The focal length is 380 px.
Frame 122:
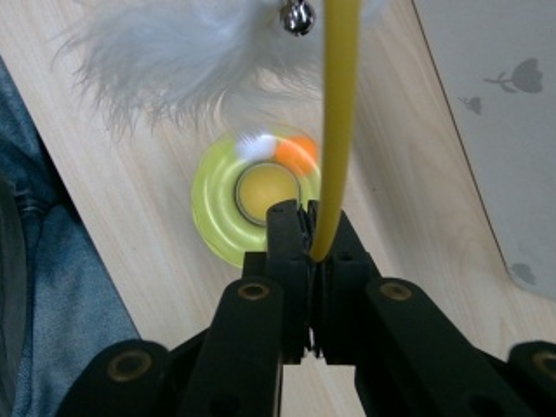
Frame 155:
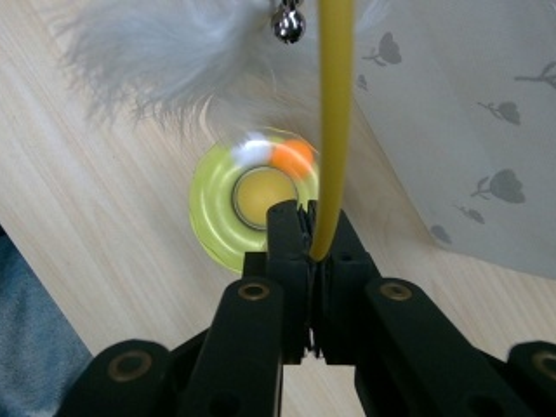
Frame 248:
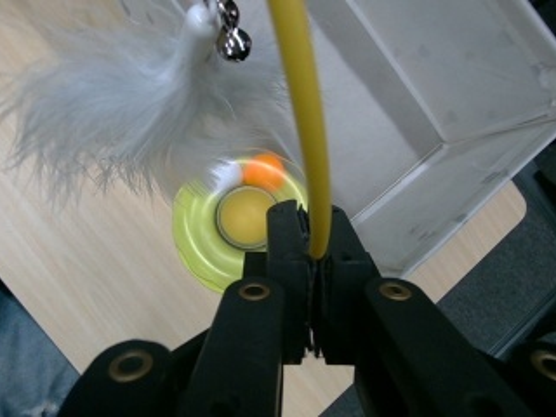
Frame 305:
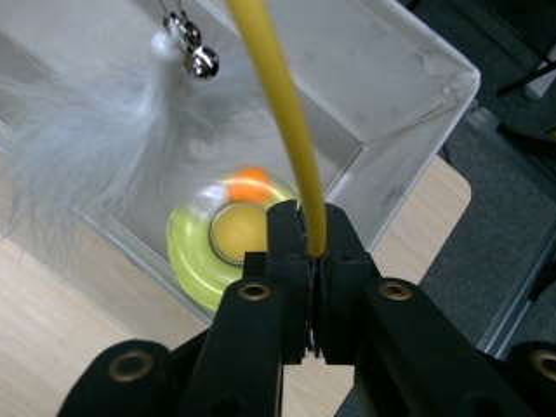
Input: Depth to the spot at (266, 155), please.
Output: 446 mm
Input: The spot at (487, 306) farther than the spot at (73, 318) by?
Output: 802 mm
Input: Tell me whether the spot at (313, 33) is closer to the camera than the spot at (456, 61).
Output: no
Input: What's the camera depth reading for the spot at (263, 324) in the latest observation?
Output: 65 mm
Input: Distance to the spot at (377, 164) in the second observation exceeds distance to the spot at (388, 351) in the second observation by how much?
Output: 243 mm
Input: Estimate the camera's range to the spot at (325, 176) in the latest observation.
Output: 467 mm
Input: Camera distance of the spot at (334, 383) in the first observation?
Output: 293 mm
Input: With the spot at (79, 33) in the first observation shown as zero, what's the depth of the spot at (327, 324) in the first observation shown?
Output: -172 mm
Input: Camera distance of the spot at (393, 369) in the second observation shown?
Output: 60 mm
